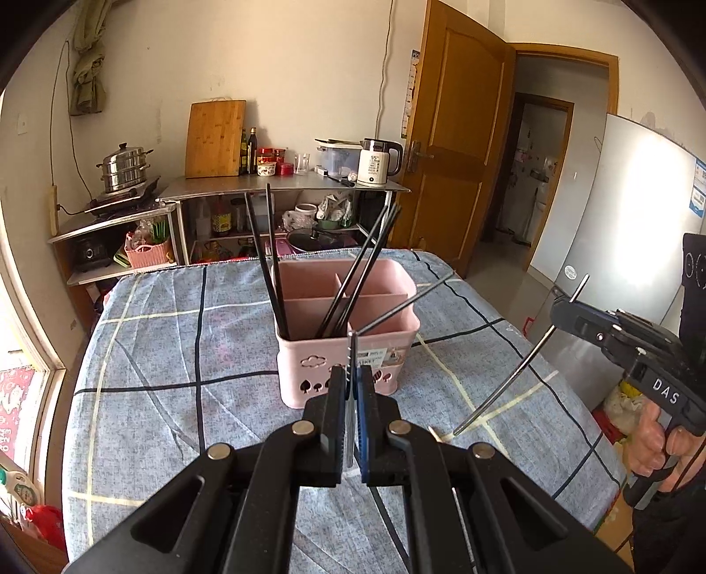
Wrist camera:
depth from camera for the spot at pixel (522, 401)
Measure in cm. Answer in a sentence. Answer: From the viewpoint of this photo, the spot at pixel (522, 401) is 32.8cm away.
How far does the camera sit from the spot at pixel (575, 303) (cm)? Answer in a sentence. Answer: From the viewpoint of this photo, the spot at pixel (575, 303) is 12.6cm away.
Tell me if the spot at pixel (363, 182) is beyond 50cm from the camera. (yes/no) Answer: Yes
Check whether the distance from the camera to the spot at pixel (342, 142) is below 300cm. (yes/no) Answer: Yes
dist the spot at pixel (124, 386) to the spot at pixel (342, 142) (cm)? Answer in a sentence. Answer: Going straight from the spot at pixel (124, 386) to the spot at pixel (342, 142) covers 144.9cm.
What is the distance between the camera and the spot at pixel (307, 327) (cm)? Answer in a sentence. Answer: Relative to the camera, the spot at pixel (307, 327) sits at a depth of 28.6cm.
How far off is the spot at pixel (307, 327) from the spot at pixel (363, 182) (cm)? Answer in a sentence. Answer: The straight-line distance between the spot at pixel (363, 182) and the spot at pixel (307, 327) is 113.3cm.
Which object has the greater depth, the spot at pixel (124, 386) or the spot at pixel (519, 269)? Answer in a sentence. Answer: Of the spot at pixel (124, 386) and the spot at pixel (519, 269), the more distant from the viewpoint is the spot at pixel (519, 269).
